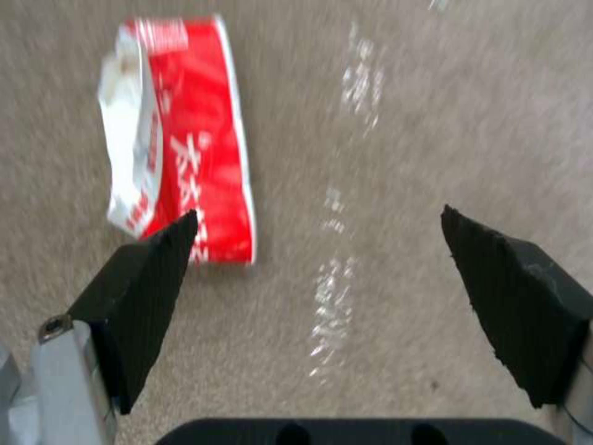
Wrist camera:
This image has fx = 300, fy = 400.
the spot at pixel (x=26, y=267) depth (from camera) (centimetres) ... 21.4
the spot at pixel (x=220, y=342) depth (from camera) (centimetres) ... 24.5
the spot at pixel (x=556, y=169) depth (from camera) (centimetres) ... 36.6
the spot at pixel (x=278, y=120) depth (from camera) (centimetres) ... 27.4
the spot at pixel (x=433, y=57) depth (from camera) (centimetres) ... 32.9
the spot at pixel (x=5, y=126) depth (from camera) (centimetres) ... 21.7
